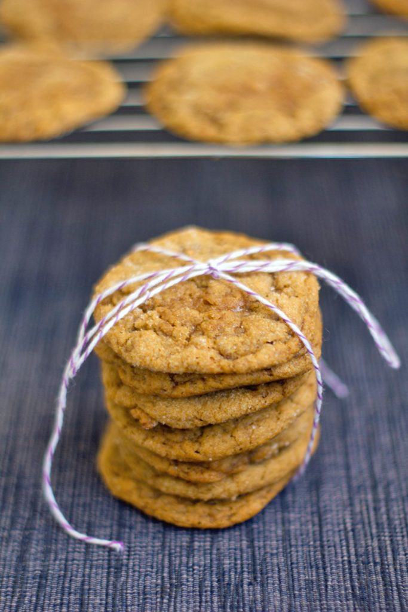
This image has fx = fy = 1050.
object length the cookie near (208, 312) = 7.0 centimeters
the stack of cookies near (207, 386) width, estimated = 6.9 centimeters
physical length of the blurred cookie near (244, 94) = 8.5 centimeters
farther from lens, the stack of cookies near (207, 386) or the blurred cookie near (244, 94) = The blurred cookie
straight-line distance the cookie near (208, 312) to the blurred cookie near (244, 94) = 14.9 centimeters
